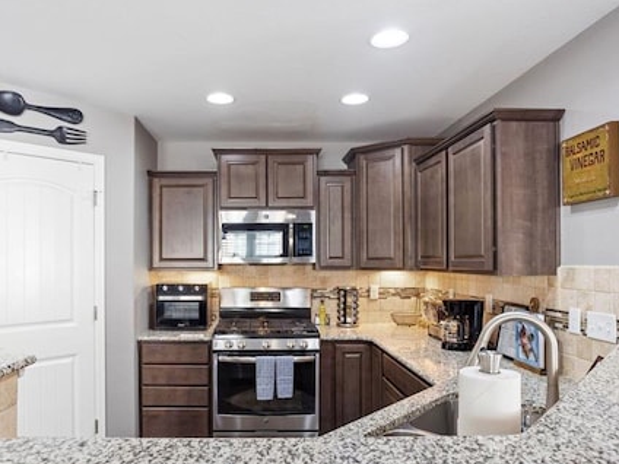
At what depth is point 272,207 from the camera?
3.39m

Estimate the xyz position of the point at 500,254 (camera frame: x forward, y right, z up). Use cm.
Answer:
(216, 89, -12)

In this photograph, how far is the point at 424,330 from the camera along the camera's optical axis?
3.48 meters

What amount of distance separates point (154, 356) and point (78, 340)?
1.77 feet

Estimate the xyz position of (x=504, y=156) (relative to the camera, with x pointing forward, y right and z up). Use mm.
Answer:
(2189, 910, 347)

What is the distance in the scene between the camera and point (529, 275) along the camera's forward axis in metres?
2.18

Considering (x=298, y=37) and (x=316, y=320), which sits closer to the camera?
(x=298, y=37)

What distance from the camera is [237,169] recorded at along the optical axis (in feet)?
11.0

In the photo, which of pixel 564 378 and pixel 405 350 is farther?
pixel 405 350

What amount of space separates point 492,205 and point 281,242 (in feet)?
5.35

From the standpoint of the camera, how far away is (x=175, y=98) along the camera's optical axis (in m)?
2.70

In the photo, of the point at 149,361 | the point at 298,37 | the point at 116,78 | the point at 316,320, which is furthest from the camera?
the point at 316,320

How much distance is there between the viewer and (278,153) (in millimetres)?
3407

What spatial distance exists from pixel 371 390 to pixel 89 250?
217 centimetres

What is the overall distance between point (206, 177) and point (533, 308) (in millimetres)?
2381

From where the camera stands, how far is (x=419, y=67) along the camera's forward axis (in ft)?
7.88

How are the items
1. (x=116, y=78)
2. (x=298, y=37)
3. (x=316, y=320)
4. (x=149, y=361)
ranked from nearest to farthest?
1. (x=298, y=37)
2. (x=116, y=78)
3. (x=149, y=361)
4. (x=316, y=320)

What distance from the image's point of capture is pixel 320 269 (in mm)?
3545

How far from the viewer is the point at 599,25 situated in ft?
6.51

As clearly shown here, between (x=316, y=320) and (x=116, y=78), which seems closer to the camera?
(x=116, y=78)

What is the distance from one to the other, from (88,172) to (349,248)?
1971 millimetres

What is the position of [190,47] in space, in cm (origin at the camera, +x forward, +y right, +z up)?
(208, -57, 87)

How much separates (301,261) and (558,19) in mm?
2126
